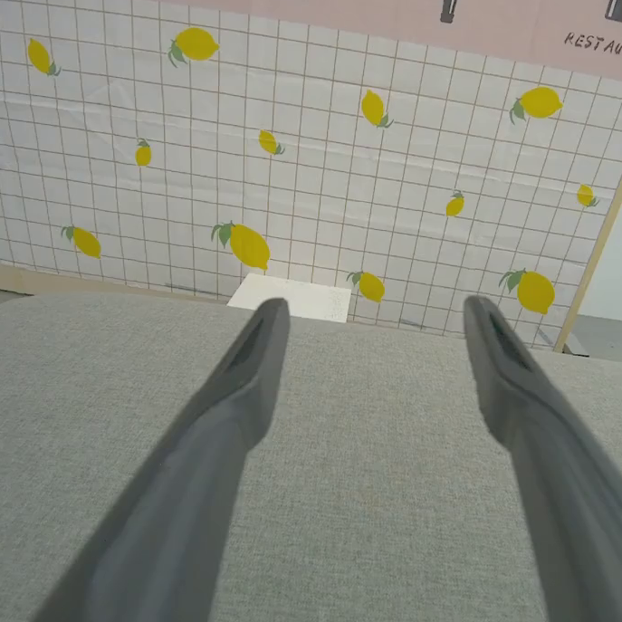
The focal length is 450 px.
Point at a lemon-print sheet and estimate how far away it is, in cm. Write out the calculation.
Position in the image: (216, 145)
Endpoints: (255, 271), (295, 22)
Span in pixels = sqrt((295 - 255)^2 + (271 - 22)^2) = 252 px
Real span: about 45.3 cm
Distance from the camera = focal length * real span / span in pixels = 450 * 45.3 / 252 = 80.9 cm
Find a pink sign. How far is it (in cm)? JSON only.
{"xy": [587, 21], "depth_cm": 68.6}
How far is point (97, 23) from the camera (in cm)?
72.3
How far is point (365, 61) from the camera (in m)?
0.730
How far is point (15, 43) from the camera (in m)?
0.741
